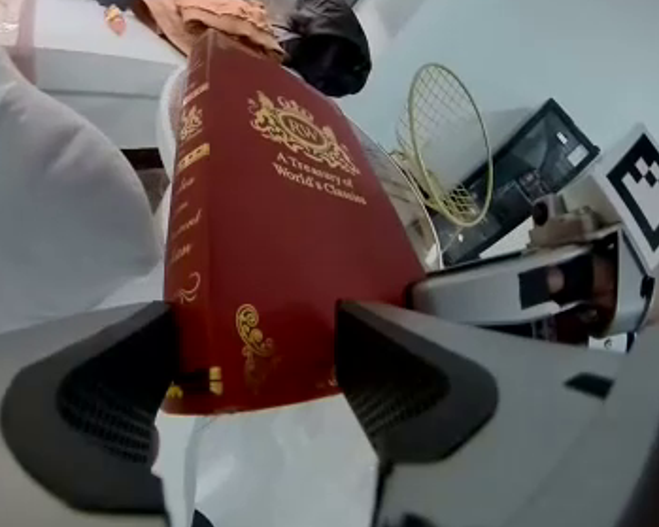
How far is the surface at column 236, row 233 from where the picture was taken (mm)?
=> About 100 mm.
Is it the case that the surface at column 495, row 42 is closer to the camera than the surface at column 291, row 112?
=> No.
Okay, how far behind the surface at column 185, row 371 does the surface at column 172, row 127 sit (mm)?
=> About 187 mm.
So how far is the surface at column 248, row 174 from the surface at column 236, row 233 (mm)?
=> About 26 mm.
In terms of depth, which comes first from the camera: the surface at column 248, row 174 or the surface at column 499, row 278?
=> The surface at column 248, row 174.
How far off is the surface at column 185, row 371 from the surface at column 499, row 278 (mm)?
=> About 146 mm.
